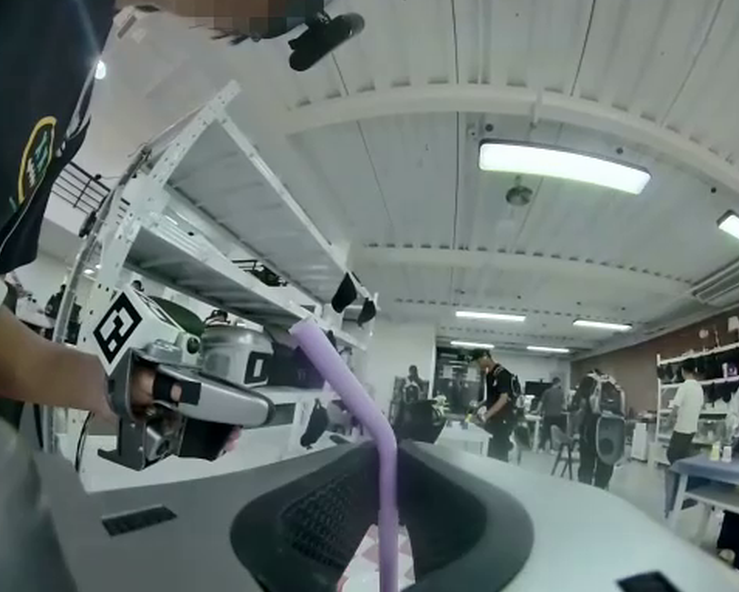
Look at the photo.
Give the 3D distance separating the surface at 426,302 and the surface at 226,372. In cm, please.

About 423 centimetres, straight-line.

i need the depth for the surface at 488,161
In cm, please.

I'd say 128 centimetres.

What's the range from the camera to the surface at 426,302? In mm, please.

The depth is 4700 millimetres.

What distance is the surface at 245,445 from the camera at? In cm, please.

Depth: 120 centimetres.

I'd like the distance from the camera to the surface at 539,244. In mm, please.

The depth is 2326 millimetres.

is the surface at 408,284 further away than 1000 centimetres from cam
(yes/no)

No.

